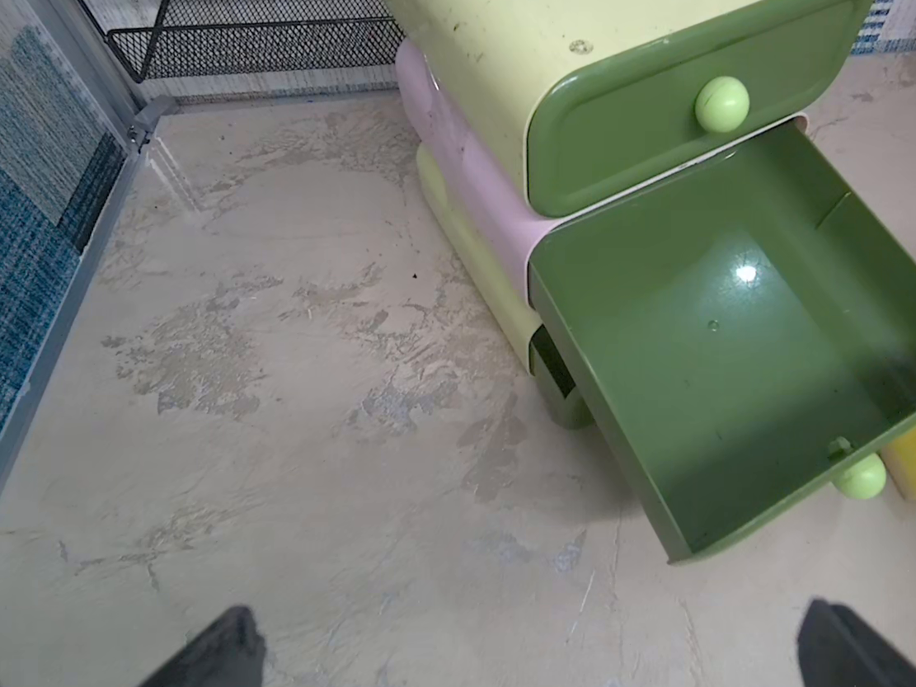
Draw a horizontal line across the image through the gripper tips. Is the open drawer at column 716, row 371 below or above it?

above

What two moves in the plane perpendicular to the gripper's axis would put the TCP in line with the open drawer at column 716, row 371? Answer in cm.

9.9 cm right and 7.5 cm down

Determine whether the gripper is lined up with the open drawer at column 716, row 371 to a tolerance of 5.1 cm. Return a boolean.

false

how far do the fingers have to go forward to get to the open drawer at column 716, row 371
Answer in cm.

around 20.3 cm

